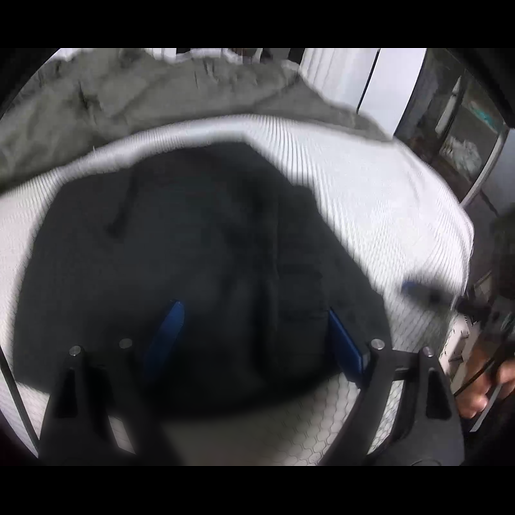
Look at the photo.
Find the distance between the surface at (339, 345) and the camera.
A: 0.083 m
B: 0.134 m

A

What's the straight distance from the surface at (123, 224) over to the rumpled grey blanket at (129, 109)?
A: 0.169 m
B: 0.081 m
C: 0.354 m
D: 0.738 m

C

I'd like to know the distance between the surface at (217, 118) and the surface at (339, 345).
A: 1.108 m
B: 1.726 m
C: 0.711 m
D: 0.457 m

D

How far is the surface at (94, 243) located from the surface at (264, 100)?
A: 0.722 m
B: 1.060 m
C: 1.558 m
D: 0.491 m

D

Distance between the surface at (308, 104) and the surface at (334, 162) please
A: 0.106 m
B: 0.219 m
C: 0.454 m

B

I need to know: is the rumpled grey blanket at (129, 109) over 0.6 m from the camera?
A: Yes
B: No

B

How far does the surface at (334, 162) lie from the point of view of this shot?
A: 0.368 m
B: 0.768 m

A

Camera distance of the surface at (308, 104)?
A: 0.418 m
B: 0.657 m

A

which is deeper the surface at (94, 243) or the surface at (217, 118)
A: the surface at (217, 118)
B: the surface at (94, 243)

A

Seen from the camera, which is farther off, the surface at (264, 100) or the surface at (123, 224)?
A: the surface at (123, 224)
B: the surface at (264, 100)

B

